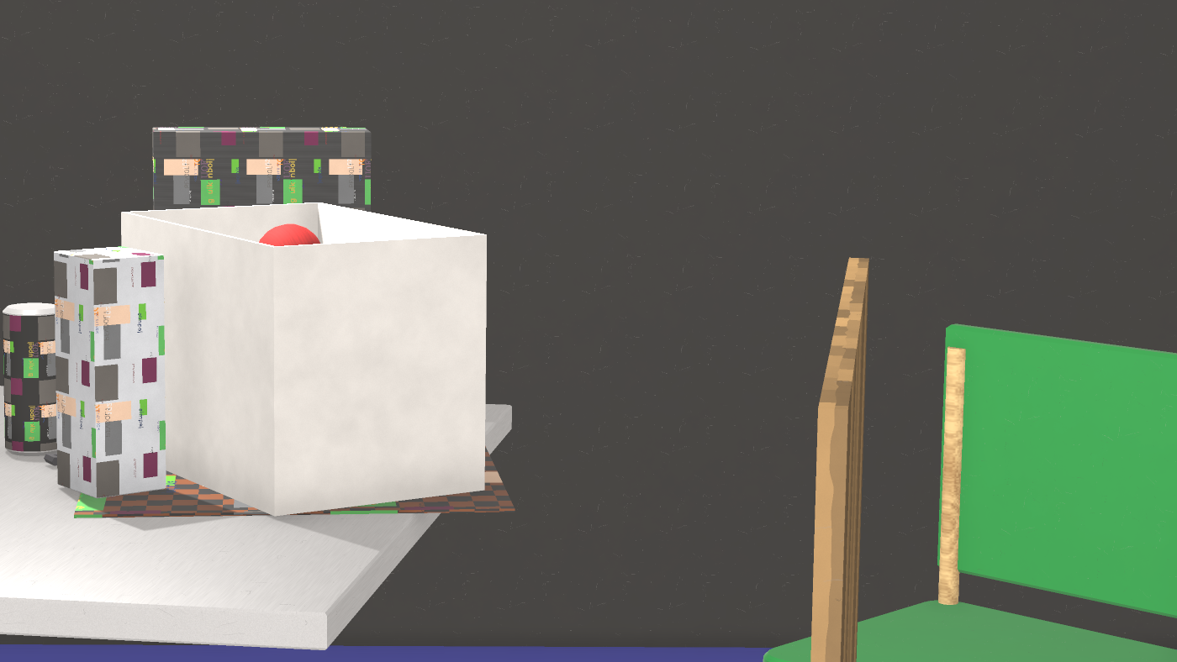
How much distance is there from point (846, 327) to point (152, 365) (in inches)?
22.87

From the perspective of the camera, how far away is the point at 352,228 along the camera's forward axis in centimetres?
232.4

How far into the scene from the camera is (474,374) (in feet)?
7.05

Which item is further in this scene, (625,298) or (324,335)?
(625,298)

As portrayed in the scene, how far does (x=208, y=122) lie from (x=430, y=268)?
9.076 ft

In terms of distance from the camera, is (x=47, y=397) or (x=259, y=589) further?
(x=47, y=397)

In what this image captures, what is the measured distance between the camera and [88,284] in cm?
209.4

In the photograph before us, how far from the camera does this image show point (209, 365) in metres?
2.14

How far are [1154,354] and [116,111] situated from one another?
225.5cm

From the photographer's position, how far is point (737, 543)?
4954mm

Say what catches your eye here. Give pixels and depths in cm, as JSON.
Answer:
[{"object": "can", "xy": [29, 379], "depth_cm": 228.3}]

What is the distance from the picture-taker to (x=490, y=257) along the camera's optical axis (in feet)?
15.92

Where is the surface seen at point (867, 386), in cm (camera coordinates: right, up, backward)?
(54.0, -10.7, -491.7)

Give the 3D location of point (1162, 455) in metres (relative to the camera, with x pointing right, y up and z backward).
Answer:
(0.743, -0.162, -3.284)

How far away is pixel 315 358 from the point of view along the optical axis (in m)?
2.06

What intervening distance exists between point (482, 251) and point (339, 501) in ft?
0.80

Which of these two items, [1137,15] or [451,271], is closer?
[451,271]

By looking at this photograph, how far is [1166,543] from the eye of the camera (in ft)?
10.80
